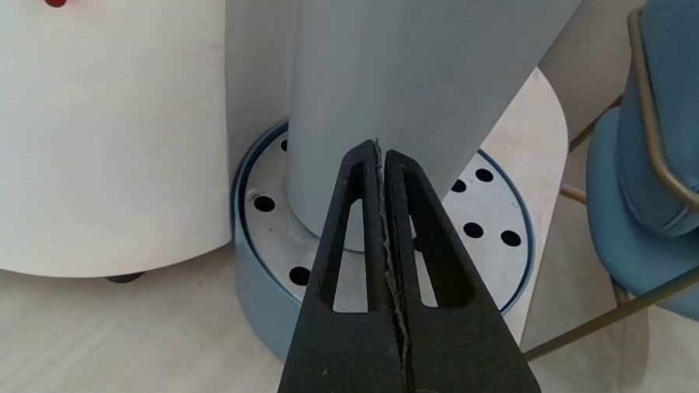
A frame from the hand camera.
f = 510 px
1. farther from camera: pixel (x=182, y=67) or the drip tray at (x=264, y=314)?
The drip tray at (x=264, y=314).
2. Which one is more in the foreground, pixel (x=153, y=372) or the cup at (x=423, y=34)?
The cup at (x=423, y=34).
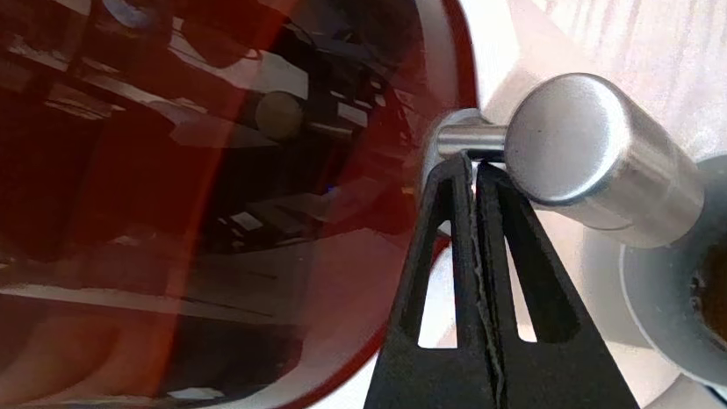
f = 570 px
3. farther from camera: pixel (x=262, y=95) or pixel (x=579, y=321)?
Pixel (x=262, y=95).
4. Which one is more in the foreground, pixel (x=264, y=111) or the dispenser tap at (x=598, y=156)?
The dispenser tap at (x=598, y=156).
